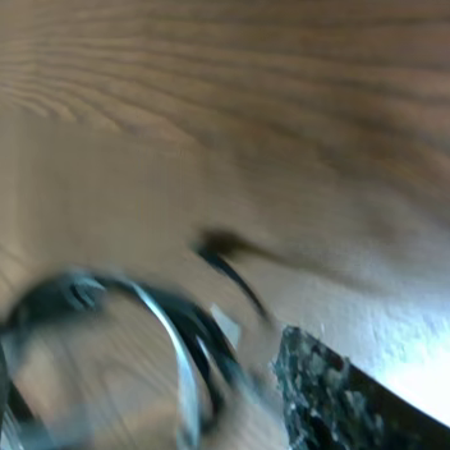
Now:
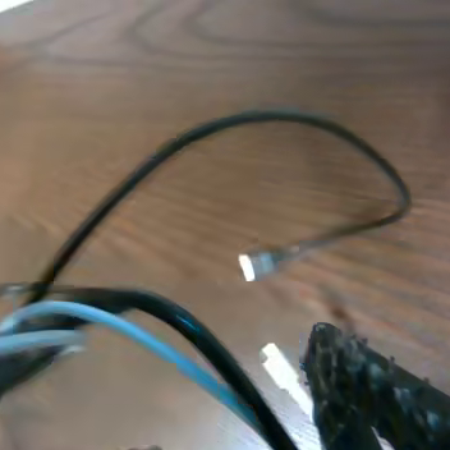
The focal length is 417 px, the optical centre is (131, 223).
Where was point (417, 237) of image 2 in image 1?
out of view
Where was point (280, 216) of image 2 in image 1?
[340, 27]
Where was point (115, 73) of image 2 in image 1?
out of view
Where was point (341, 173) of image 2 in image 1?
out of view
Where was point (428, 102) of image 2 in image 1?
out of view
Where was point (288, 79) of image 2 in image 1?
out of view
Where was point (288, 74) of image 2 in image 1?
out of view
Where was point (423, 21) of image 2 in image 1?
out of view
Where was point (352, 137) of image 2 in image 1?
out of view
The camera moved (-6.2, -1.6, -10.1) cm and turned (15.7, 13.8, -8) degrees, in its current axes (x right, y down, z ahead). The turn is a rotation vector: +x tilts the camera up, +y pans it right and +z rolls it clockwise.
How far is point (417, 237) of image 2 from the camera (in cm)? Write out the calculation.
Same point in image 1: out of view, so can't triangulate
Estimated depth ≈ 25.6 cm
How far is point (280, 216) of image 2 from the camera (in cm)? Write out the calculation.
Same point in image 1: (340, 27)
Lens distortion: small
With the camera's turn undone = (340, 27) rotated by (-15.7, -13.8, 8) degrees = (229, 183)
Parallax in x = 229 − 280 = -51 px
Pixels from centre = 229 − 131 = 98 px
Depth = (focal length × move right − pixels from centre × move ahead) / parallax = (417 × (-6.2) − 98 × (-10.1)) / (-51) = (-2585.4 − (-989.8)) / (-51) = -1595.6 / (-51) = 31.3 cm
